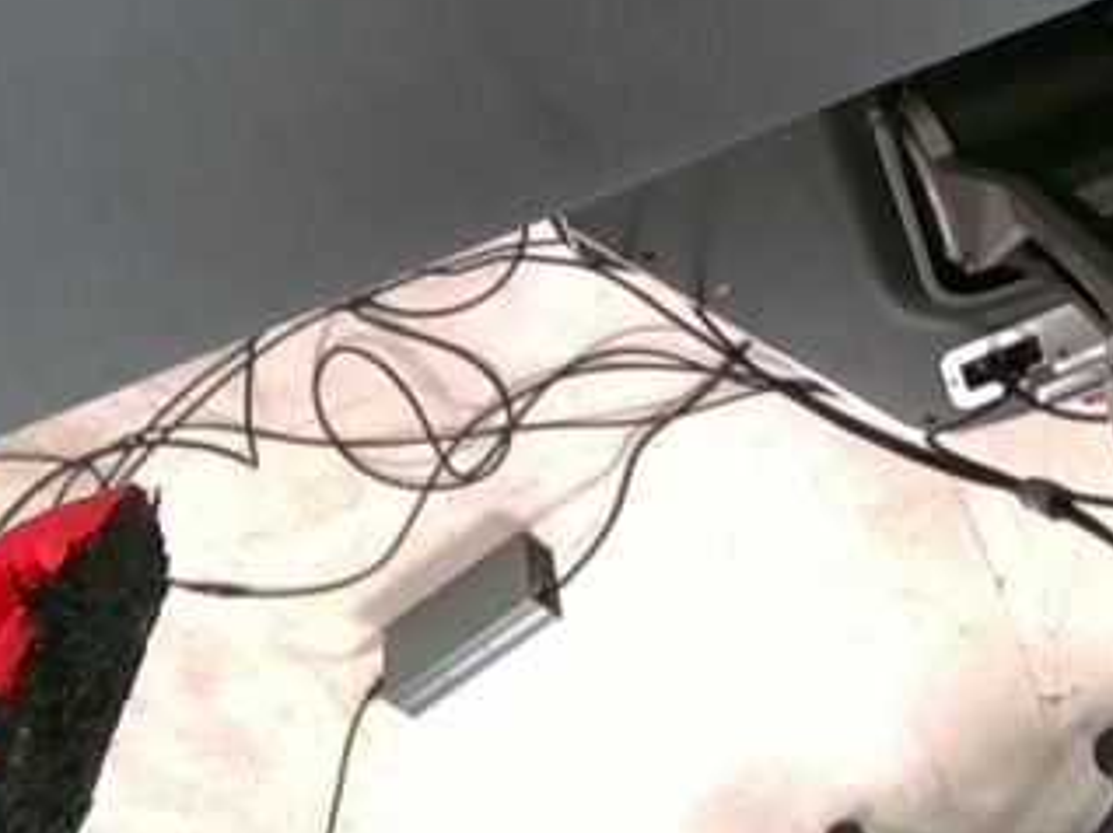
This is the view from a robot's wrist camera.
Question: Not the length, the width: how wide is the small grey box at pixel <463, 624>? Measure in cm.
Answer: 9.8

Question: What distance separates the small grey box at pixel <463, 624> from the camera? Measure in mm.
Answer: 1447

